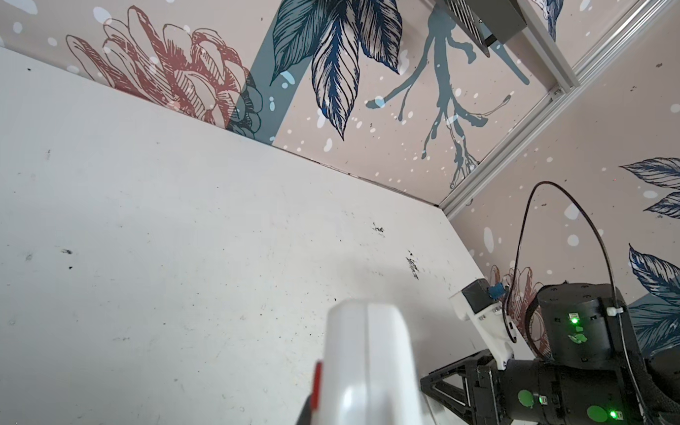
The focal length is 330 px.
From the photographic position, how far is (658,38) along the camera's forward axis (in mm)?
663

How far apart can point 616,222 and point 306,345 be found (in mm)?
683

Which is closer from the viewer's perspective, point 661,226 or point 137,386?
point 137,386

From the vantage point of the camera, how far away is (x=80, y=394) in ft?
0.766

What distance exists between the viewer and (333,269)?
0.480 meters

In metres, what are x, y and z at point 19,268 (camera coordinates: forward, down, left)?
(0.262, 0.040, 0.242)

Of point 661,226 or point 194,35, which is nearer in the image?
point 194,35

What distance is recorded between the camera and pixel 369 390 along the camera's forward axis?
64 millimetres

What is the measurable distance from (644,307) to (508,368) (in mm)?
469

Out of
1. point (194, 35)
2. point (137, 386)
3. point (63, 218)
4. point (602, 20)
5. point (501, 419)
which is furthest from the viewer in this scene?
point (602, 20)

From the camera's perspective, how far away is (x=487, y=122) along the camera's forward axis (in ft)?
2.642

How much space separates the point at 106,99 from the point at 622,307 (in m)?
0.602

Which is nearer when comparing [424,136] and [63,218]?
[63,218]

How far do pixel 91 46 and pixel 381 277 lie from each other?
1.644 ft

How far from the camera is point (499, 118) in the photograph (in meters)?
0.806

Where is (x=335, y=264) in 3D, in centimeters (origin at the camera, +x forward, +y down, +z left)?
(49.3, 7.1, 0.6)

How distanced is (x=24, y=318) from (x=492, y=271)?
87.1 centimetres

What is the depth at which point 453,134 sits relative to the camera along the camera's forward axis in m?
0.798

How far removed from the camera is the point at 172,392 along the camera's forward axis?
266 millimetres

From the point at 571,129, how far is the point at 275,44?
68.5cm

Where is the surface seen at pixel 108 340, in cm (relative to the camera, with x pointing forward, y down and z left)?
(26.4, 9.3, 17.8)

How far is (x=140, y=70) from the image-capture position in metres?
0.489

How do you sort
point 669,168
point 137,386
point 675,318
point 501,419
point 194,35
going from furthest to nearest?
point 669,168
point 675,318
point 194,35
point 501,419
point 137,386
